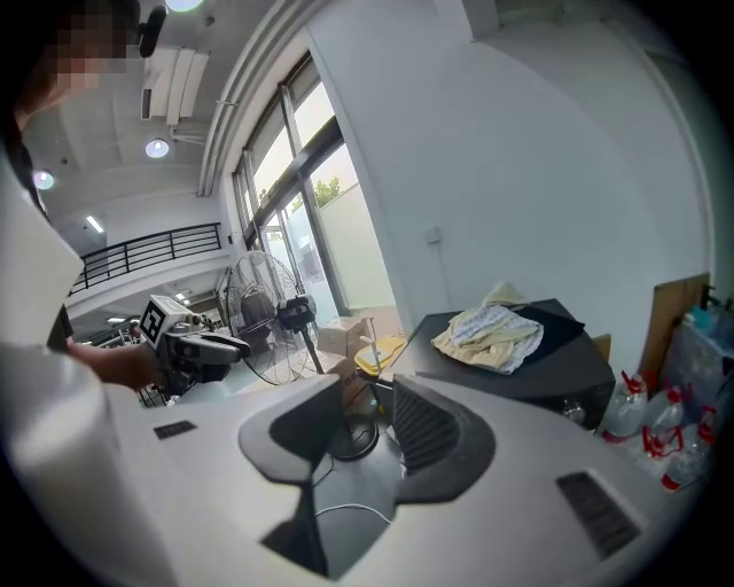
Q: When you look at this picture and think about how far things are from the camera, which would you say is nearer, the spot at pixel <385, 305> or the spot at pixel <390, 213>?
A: spot at pixel <390, 213>
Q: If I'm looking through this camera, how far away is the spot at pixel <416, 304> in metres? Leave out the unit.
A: 1.17
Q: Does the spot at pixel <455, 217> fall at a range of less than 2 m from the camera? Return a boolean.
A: true
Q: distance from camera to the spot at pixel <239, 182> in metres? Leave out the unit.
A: 3.46
